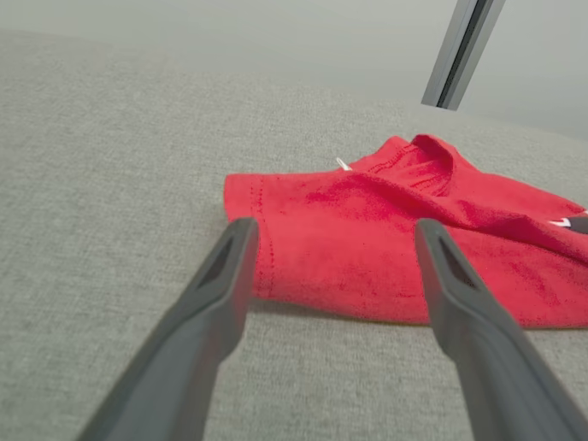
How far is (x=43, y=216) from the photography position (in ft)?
0.680

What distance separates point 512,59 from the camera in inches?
25.13

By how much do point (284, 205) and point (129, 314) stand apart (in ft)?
0.254

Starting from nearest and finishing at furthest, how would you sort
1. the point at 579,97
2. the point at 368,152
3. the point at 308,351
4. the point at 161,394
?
the point at 161,394 < the point at 308,351 < the point at 368,152 < the point at 579,97

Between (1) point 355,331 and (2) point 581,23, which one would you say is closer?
(1) point 355,331

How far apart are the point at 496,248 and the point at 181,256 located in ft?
0.487

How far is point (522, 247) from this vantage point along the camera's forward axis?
7.61 inches

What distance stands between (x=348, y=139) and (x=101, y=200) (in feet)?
0.534

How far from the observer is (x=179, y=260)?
7.74 inches

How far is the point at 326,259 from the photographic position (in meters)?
0.175

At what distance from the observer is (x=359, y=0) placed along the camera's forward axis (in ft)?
1.969

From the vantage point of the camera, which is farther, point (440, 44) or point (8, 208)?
point (440, 44)

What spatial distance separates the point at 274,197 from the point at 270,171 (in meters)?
0.060

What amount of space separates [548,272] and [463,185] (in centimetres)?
7.1

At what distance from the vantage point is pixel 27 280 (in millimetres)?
182

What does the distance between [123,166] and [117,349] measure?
0.374 ft

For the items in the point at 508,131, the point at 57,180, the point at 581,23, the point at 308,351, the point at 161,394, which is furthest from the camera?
the point at 581,23

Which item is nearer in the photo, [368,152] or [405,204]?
[405,204]

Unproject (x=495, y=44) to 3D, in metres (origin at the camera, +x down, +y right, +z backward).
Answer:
(-0.284, 0.322, -0.628)

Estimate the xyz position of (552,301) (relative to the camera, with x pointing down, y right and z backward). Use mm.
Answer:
(39, 122, -185)

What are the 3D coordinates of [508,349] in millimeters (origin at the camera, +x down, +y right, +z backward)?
(21, 35, -65)

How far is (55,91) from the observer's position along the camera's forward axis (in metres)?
0.301

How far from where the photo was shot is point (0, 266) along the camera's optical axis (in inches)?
7.29
